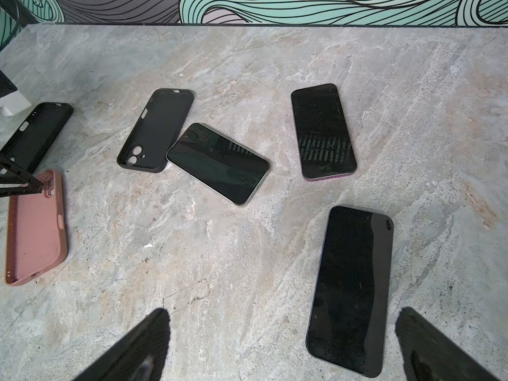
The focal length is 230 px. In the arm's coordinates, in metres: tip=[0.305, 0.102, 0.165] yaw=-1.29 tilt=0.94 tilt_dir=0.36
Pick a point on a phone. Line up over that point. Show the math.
Phone: at (352, 289)
Where the gripper would land: (296, 317)
Gap right in the image ≈ 0.058 m
Gap up in the image ≈ 0.025 m
Image right, in the arm's axes = (cos(yaw), sin(yaw)) = (cos(-1.29), sin(-1.29)) = (0.277, -0.961)
Image up, in the arm's axes = (-sin(yaw), cos(yaw)) = (0.961, 0.277)
Move = gap right · image right + gap up · image up = 0.058 · (0.277, -0.961) + 0.025 · (0.961, 0.277) = (0.040, -0.049) m
New position = tip + move = (0.305, 0.102) + (0.040, -0.049) = (0.345, 0.053) m
Distance to move = √(0.040² + (-0.049)²) = 0.063 m
Lined up to begin with (within 0.02 m)? 0.063 ≥ 0.02, so no
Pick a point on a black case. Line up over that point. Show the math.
Black case: at (155, 131)
Where the gripper would land: (296, 317)
Gap right in the image ≈ -0.217 m
Gap up in the image ≈ 0.251 m
Image right, in the arm's axes = (cos(yaw), sin(yaw)) = (cos(-1.29), sin(-1.29)) = (0.277, -0.961)
Image up, in the arm's axes = (-sin(yaw), cos(yaw)) = (0.961, 0.277)
Move = gap right · image right + gap up · image up = -0.217 · (0.277, -0.961) + 0.251 · (0.961, 0.277) = (0.181, 0.278) m
New position = tip + move = (0.305, 0.102) + (0.181, 0.278) = (0.486, 0.380) m
Distance to move = √(0.181² + 0.278²) = 0.332 m
Lined up to begin with (within 0.02 m)? 0.332 ≥ 0.02, so no
